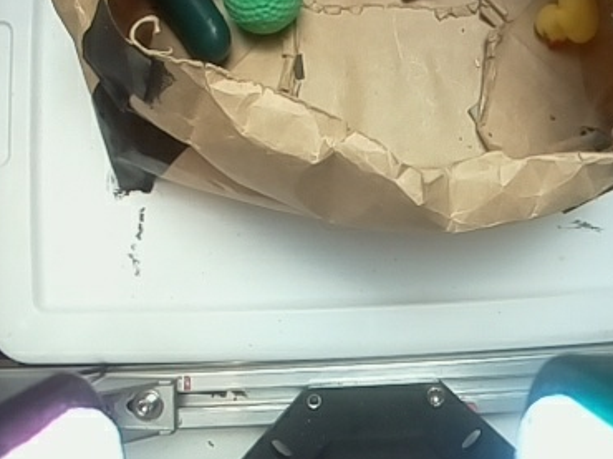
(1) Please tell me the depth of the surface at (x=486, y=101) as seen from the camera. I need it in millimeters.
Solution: That's 292 millimetres.
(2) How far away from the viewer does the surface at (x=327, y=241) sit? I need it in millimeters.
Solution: I'd estimate 283 millimetres.
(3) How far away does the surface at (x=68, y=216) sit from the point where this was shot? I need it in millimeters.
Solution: Looks like 285 millimetres.
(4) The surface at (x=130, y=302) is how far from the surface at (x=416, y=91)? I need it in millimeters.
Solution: Approximately 189 millimetres.
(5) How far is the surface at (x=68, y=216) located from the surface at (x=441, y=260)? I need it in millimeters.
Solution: Somewhere around 196 millimetres.
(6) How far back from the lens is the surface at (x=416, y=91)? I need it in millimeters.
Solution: Roughly 295 millimetres from the viewpoint.
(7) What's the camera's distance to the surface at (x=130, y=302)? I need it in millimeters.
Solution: The surface at (x=130, y=302) sits about 282 millimetres away.
